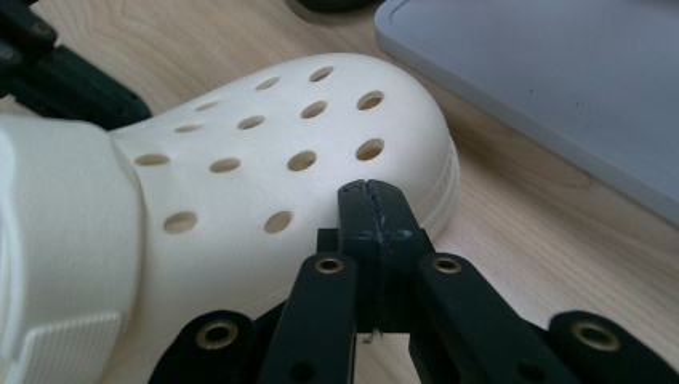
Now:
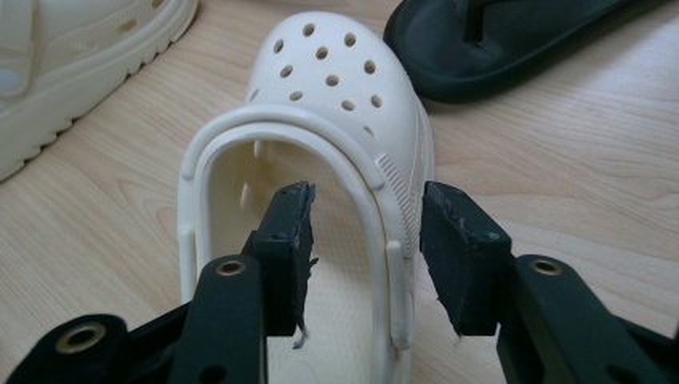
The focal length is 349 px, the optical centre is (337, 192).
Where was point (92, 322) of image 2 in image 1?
on the gripper
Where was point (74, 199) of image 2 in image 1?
out of view
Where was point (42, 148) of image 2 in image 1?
out of view
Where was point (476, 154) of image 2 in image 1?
out of view
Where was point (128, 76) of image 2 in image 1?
hidden
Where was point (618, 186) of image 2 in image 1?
out of view
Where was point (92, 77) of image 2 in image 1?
hidden
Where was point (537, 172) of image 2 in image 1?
out of view
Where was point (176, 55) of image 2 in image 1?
hidden
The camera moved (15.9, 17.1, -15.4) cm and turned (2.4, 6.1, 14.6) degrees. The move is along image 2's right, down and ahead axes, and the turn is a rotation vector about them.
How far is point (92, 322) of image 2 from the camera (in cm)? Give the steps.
Match in image 1: it moves with the camera, so can't triangulate
Depth by eye ≈ 5.9 cm
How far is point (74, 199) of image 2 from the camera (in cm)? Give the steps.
Match in image 1: out of view, so can't triangulate
Depth by eye ≈ 25.0 cm
